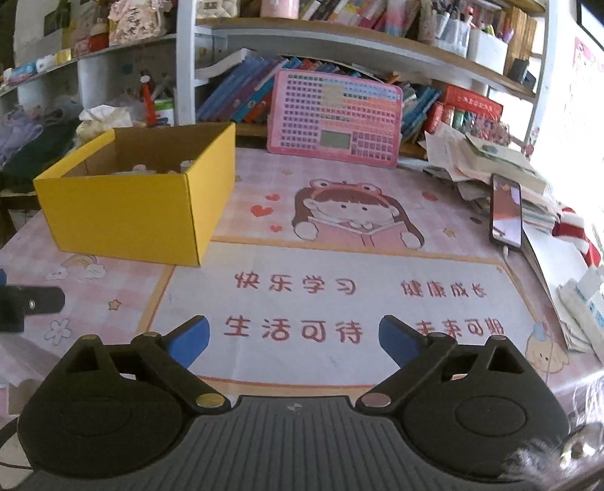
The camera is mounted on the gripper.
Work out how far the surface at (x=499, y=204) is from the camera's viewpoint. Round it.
roughly 43 centimetres
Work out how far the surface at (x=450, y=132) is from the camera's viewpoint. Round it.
roughly 64 centimetres
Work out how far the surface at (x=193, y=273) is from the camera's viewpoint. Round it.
roughly 31 centimetres
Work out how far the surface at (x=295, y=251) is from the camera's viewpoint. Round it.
roughly 36 centimetres
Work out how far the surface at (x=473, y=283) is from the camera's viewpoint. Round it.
roughly 34 centimetres
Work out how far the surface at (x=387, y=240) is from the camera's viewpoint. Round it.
roughly 40 centimetres
